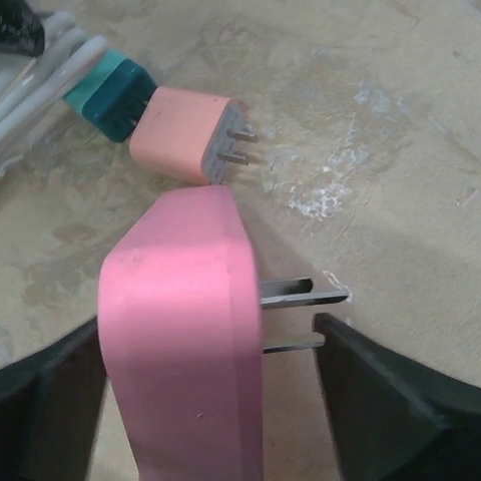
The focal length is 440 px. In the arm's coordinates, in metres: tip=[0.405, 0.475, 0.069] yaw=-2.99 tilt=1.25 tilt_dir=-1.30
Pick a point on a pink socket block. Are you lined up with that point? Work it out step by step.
Pink socket block: at (180, 311)
Spot straight below the gripper: (213, 323)
Gap right in the picture ≈ 0.012 m (measured in the arm's xy plane; from this camera angle, the point appears left of the landing spot)
Gap up in the picture ≈ -0.011 m (measured in the arm's xy plane; from this camera angle, the point appears above the landing spot)
Picture right, in the arm's axes = (cos(yaw), sin(yaw)) = (cos(-2.99), sin(-2.99)) = (-0.989, -0.151)
Picture up, in the arm's axes = (-sin(yaw), cos(yaw)) = (0.151, -0.989)
Move = gap right * picture right + gap up * picture up = 0.012 * (-0.989, -0.151) + (-0.011) * (0.151, -0.989) = (-0.014, 0.009) m
Target = tip + move = (0.405, 0.475) + (-0.014, 0.009) = (0.391, 0.484) m
Distance to move = sqrt((-0.014)^2 + 0.009^2) = 0.017 m
Lined up (within 0.02 m)? 0.017 < 0.02, so yes
